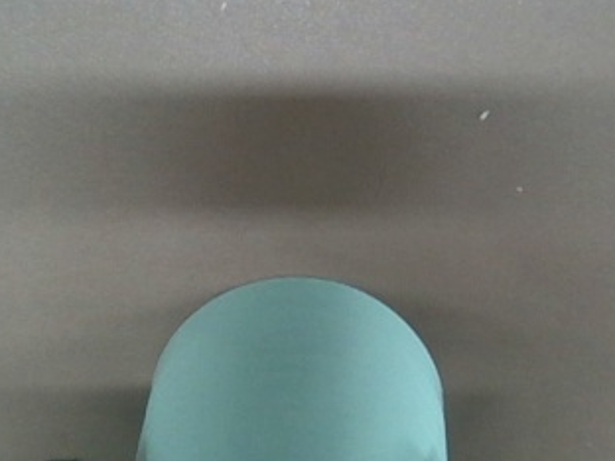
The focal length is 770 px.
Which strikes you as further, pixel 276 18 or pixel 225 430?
pixel 276 18

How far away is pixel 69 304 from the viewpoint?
193 mm

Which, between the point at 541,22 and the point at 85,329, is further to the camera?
the point at 85,329

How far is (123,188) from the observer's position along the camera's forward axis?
0.185 metres

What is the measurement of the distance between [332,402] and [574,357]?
8.0 centimetres

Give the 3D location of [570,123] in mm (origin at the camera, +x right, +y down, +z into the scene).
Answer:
(63, -26, 179)

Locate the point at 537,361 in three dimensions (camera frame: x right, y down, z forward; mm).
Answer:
(59, 34, 196)

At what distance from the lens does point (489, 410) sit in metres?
0.200

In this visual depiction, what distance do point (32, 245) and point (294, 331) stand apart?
0.070 metres

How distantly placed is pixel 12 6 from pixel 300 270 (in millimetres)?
91

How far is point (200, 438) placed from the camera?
0.141m

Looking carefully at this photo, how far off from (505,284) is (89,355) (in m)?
0.107

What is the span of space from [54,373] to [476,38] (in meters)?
0.134

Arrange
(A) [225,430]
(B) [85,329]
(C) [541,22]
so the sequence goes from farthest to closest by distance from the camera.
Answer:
1. (B) [85,329]
2. (C) [541,22]
3. (A) [225,430]

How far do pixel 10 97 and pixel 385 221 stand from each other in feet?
0.306

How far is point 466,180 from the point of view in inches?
7.21

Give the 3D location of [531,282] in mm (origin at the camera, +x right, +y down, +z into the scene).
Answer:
(56, 13, 190)

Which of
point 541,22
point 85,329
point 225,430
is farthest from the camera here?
point 85,329

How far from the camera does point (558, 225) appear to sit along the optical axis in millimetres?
186

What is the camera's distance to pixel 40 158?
18.3cm

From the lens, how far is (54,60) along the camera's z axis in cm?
17.7

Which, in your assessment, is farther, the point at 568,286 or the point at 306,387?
the point at 568,286

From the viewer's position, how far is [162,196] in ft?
0.608
